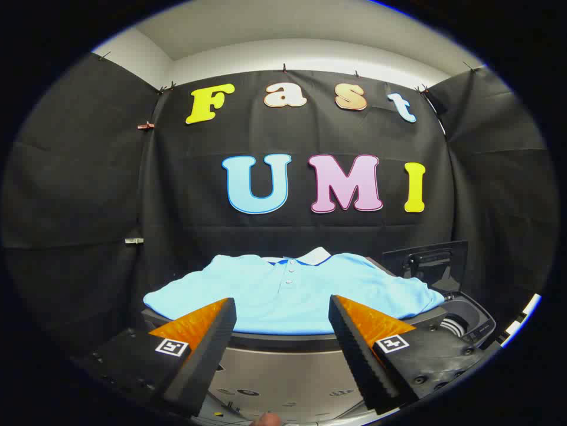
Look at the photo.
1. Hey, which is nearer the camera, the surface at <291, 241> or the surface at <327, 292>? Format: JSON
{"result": "surface at <327, 292>"}
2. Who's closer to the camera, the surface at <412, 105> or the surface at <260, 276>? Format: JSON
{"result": "surface at <260, 276>"}
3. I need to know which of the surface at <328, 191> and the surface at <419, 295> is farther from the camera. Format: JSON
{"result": "surface at <328, 191>"}
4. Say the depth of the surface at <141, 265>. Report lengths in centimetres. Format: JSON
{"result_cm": 77.8}
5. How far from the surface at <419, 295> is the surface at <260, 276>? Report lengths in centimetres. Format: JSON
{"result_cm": 26.8}
